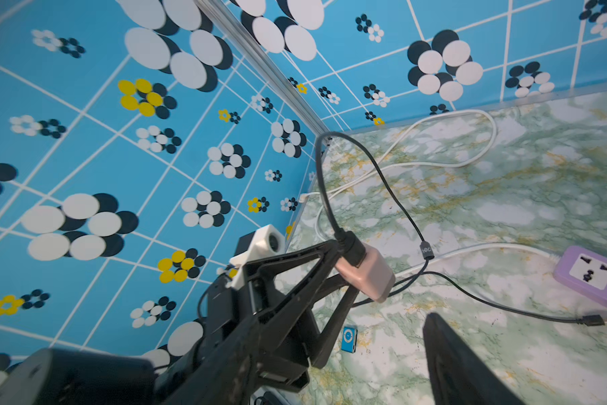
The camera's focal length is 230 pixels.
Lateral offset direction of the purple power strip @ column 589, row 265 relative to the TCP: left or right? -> Right.
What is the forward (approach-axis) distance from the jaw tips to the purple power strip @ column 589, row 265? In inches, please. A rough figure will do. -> About 7 inches along the axis.
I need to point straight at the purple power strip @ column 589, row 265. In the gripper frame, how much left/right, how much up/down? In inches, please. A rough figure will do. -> Shift 13 inches right and 5 inches down.
